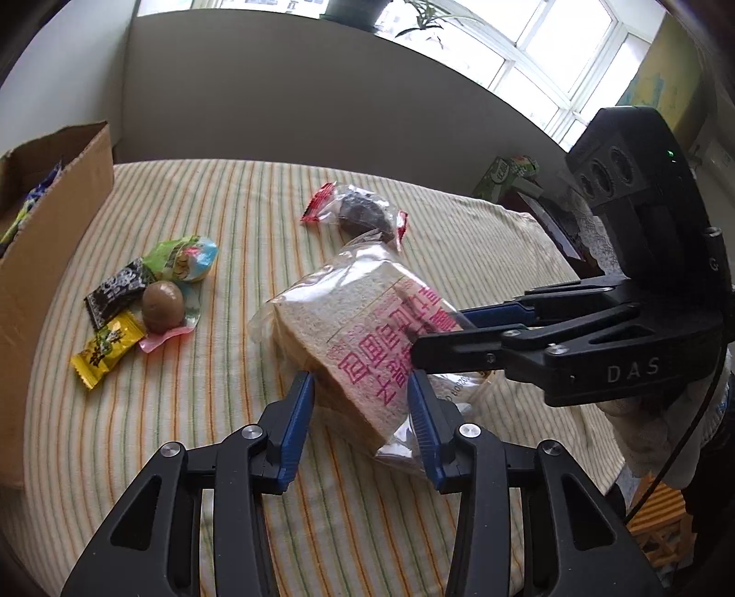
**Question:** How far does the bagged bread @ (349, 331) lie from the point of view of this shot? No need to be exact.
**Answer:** Approximately 12 cm

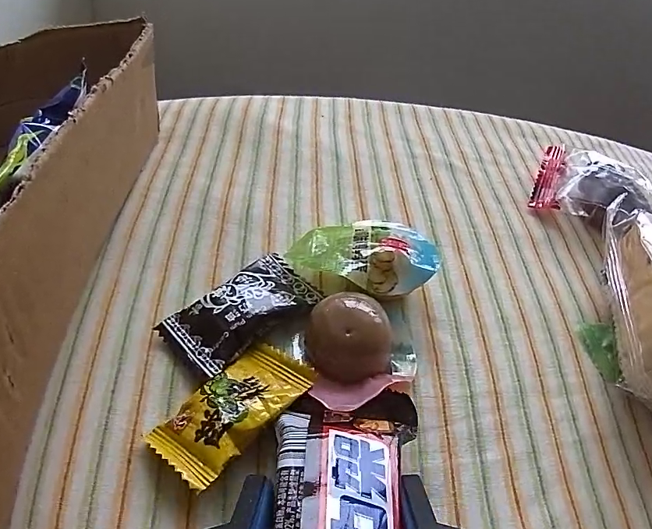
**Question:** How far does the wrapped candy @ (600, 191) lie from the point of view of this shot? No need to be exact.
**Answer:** Approximately 20 cm

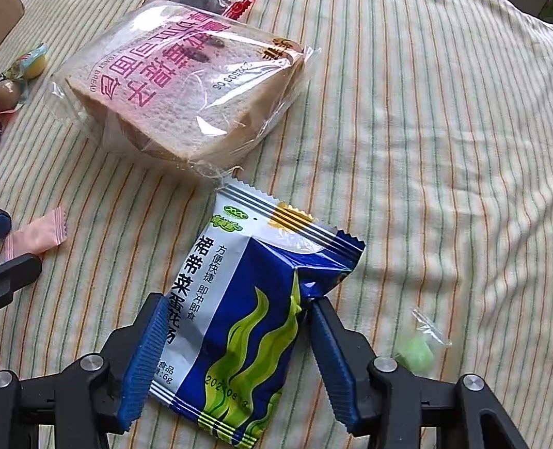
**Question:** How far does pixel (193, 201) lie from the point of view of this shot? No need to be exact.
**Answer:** Approximately 14 cm

